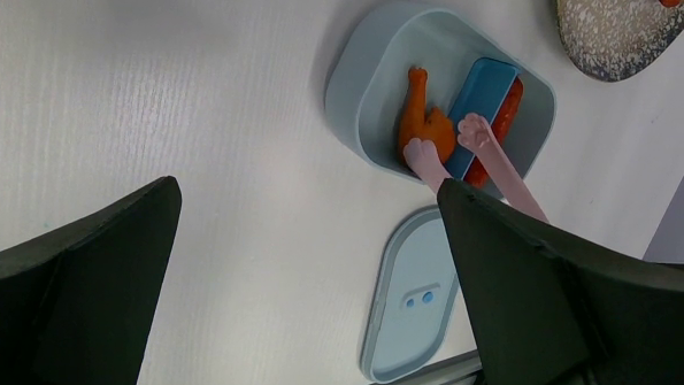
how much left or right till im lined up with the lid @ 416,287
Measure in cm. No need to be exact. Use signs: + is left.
-9
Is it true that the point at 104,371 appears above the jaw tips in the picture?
no
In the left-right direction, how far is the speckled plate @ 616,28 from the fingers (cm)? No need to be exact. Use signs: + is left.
-27
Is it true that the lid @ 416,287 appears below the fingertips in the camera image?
yes
